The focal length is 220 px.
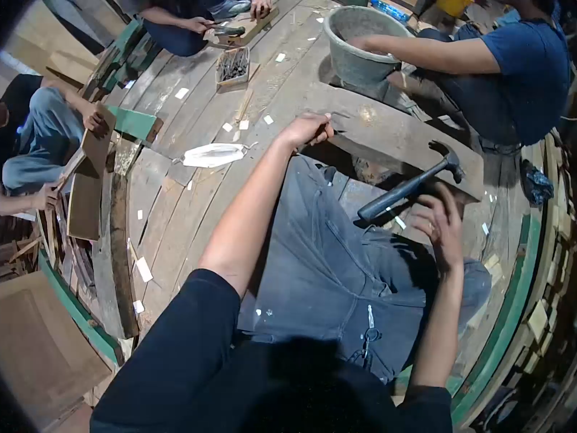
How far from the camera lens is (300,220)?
380mm

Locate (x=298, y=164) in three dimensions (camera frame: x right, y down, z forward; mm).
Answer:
(18, -94, 394)

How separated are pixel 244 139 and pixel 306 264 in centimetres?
46.3

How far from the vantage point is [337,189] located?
2.011 ft

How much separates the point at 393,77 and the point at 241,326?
90.6 centimetres

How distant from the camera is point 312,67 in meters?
0.669

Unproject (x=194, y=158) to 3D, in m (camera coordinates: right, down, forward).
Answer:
(-0.296, -0.182, 0.635)

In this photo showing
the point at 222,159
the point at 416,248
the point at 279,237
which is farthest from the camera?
the point at 222,159

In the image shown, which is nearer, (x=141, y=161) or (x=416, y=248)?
(x=416, y=248)

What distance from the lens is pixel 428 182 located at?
1.524 feet

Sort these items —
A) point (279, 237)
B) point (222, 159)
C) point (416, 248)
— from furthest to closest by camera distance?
point (222, 159) → point (416, 248) → point (279, 237)

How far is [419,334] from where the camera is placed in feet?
1.099

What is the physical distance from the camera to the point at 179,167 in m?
0.654

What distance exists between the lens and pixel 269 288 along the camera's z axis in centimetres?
37.7

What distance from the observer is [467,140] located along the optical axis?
23.01 inches

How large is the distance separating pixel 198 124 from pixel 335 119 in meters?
0.480

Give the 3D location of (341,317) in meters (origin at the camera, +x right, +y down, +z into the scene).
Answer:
(0.094, 0.186, 0.366)

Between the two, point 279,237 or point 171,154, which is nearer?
point 279,237

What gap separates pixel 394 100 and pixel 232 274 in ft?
2.489

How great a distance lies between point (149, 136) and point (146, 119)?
0.278 ft

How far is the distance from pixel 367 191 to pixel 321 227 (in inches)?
11.24

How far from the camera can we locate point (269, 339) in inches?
13.97
